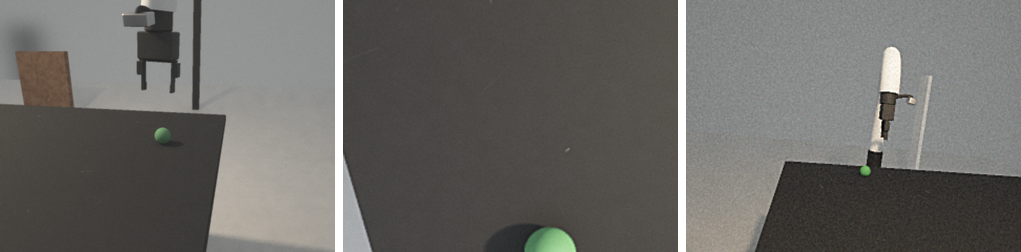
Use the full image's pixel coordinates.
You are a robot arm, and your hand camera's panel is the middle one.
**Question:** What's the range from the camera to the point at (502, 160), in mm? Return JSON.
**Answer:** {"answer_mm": 305}

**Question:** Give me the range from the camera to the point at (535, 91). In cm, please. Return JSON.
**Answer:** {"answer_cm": 29.7}

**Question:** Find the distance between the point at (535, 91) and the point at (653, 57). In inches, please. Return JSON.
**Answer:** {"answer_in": 3.9}

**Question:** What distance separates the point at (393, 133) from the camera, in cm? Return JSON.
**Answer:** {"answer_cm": 30.6}

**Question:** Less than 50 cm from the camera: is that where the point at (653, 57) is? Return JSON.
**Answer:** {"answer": true}

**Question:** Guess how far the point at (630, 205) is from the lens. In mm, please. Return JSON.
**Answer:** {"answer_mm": 306}

